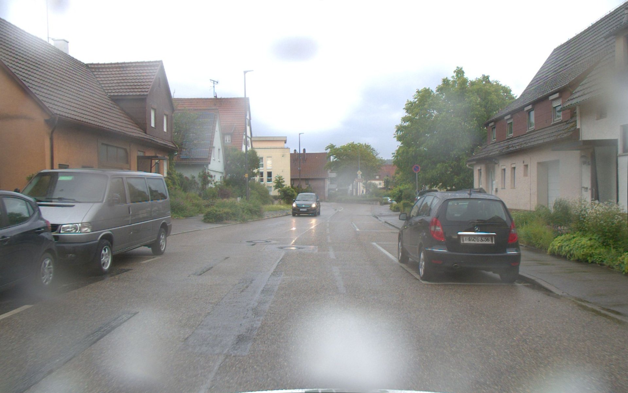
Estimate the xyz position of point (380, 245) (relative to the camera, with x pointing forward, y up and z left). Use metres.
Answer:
(16.04, -1.51, -1.85)

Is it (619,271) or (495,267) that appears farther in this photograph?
(619,271)

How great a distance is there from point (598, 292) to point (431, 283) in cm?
262

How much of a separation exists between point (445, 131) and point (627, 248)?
83.7 ft

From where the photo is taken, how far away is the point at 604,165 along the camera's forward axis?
601 inches

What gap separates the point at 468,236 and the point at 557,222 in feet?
32.6

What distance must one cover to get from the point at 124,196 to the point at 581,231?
1027cm

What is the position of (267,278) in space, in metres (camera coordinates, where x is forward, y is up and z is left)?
(9.55, -1.47, 0.94)

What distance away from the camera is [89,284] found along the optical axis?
8711 millimetres

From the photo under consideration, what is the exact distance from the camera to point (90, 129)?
21585 mm

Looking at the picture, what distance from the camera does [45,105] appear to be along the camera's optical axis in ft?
60.5

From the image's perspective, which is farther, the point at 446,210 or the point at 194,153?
the point at 194,153

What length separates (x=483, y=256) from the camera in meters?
9.32

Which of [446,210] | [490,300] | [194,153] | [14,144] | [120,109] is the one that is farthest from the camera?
[194,153]

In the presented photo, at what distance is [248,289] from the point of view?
27.6ft

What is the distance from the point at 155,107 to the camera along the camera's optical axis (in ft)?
100

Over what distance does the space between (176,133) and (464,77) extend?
2010 centimetres

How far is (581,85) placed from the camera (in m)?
17.9

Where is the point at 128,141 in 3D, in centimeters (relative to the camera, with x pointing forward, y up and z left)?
(2645, 247, 954)

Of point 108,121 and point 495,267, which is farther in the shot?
point 108,121

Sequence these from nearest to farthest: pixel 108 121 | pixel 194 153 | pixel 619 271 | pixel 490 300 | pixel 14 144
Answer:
pixel 490 300
pixel 619 271
pixel 14 144
pixel 108 121
pixel 194 153

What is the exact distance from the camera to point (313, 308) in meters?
7.25

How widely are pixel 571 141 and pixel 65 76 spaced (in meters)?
22.0
